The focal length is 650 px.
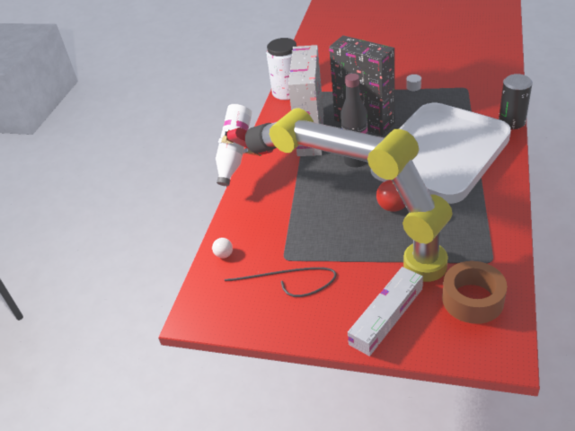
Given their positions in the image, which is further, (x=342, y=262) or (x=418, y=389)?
(x=418, y=389)

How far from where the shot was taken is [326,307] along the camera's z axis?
1.26 m

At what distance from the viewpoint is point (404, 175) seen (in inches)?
45.80

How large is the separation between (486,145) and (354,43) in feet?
1.32

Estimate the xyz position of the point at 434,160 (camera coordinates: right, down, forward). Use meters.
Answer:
(0.350, -0.132, 1.548)

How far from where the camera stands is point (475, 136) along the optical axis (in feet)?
5.25

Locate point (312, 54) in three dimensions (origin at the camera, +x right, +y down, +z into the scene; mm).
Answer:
(60, -390, 1571)

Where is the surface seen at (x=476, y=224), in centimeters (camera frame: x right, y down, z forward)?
(40.2, 1.8, 138.2)

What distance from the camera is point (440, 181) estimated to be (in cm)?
148.9

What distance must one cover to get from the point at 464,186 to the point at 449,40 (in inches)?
26.79

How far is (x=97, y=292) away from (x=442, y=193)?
169.5 centimetres

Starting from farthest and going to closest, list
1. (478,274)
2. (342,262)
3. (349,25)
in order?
(349,25) > (342,262) > (478,274)

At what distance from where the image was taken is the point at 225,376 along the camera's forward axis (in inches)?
89.93

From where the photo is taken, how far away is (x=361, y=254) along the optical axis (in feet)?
4.44

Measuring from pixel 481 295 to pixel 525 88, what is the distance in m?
0.57

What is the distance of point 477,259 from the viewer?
4.291ft

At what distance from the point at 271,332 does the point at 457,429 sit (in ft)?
3.56

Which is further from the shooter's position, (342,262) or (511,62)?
(511,62)

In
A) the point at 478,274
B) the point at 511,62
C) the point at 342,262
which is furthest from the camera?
the point at 511,62

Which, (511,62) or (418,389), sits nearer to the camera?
(511,62)

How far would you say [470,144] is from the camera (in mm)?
1578

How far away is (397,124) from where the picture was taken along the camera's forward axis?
1675 mm

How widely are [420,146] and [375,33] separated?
609mm
